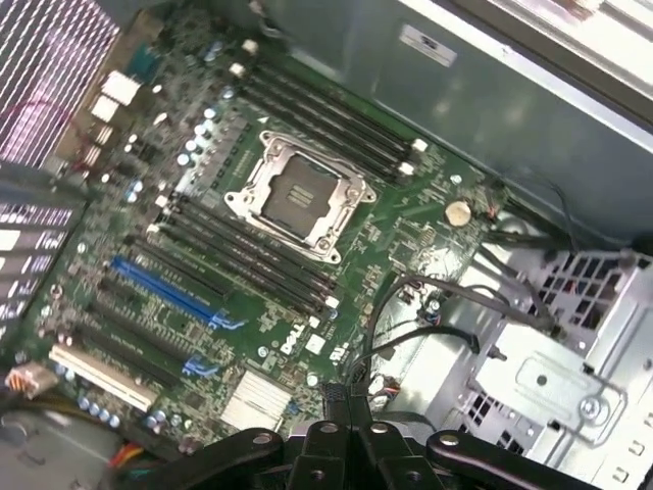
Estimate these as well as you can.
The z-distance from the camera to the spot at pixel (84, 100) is 11.1in.
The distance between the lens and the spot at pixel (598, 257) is 11.1in.
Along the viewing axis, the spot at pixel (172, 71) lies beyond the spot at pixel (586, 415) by 3.0in.
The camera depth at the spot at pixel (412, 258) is 12.6in.
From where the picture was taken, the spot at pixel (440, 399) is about 13.3in away.
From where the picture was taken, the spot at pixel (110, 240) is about 12.5in away.
